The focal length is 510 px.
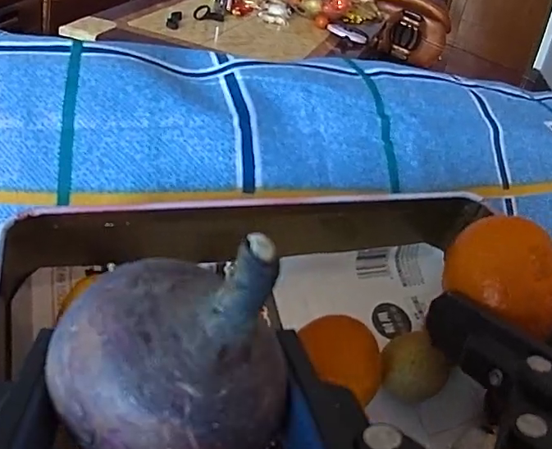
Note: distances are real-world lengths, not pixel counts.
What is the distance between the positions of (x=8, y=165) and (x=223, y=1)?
1524 mm

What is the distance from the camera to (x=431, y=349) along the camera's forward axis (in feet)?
0.569

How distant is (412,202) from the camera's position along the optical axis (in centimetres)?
20.8

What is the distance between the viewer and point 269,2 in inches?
68.18

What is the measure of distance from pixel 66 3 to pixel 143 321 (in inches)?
84.12

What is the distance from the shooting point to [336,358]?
0.504 feet

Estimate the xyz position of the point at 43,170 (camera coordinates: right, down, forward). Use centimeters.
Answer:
(-9.5, -2.2, 18.9)

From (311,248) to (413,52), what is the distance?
299.3 cm

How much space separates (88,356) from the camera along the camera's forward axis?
80 millimetres

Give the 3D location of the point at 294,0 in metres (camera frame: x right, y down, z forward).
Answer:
(0.095, -0.820, 1.733)

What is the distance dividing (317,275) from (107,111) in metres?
0.115

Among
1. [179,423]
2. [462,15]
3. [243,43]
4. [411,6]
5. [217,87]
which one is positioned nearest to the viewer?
[179,423]

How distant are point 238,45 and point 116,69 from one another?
4.007ft

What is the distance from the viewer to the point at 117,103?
8.17 inches

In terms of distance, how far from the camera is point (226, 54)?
10.14 inches

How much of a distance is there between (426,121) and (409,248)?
76mm

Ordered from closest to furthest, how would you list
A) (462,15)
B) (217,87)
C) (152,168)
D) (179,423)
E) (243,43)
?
(179,423), (152,168), (217,87), (243,43), (462,15)

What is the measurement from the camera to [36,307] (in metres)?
0.159

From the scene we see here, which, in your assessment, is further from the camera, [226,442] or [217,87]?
[217,87]

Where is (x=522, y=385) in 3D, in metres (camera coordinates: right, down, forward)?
(0.060, 0.037, 0.104)

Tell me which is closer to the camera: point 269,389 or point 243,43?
point 269,389

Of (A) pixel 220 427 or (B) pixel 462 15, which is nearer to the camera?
(A) pixel 220 427

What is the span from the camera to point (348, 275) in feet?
0.712
